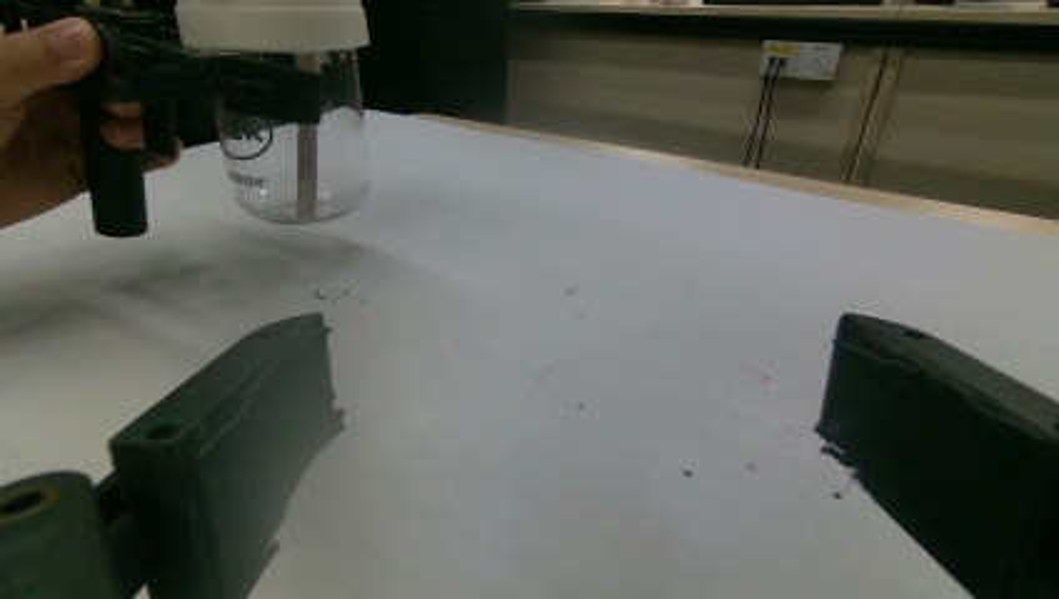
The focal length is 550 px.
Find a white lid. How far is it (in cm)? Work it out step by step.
Position in the image: (233, 26)
Edge pixels: (181, 26), (365, 26)
Span in the image = 365 - 181 = 184 px
Actual span ~ 7.9 cm
Depth = focal length * actual span / span in the image = 550 * 7.9 / 184 = 23.6 cm
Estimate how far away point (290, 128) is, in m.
0.255
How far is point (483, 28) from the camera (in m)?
1.365
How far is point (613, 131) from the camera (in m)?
1.618
